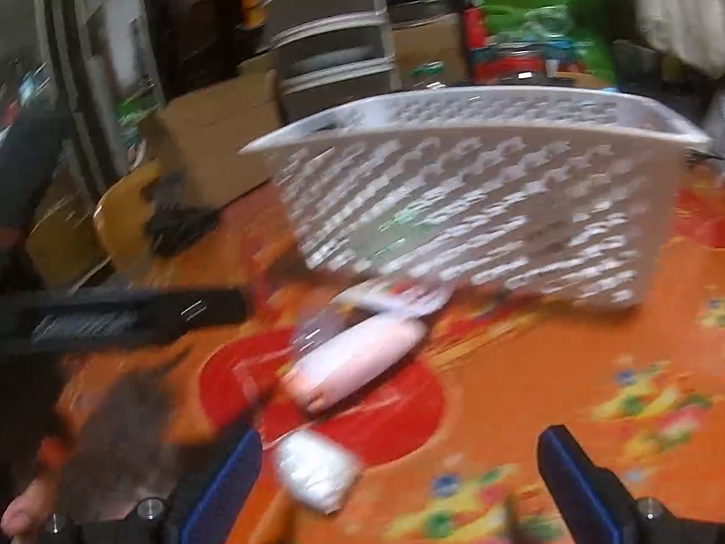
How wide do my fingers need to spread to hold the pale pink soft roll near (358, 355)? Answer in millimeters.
My estimate is 31mm.
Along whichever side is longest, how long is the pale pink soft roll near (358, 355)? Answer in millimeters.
I make the pale pink soft roll near (358, 355) about 80mm.
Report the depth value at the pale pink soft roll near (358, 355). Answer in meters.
The pale pink soft roll near (358, 355) sits about 0.201m away.
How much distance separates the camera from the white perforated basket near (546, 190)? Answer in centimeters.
It's about 18.1cm away.
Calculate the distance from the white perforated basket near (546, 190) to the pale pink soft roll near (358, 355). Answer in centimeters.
Approximately 13.4cm.
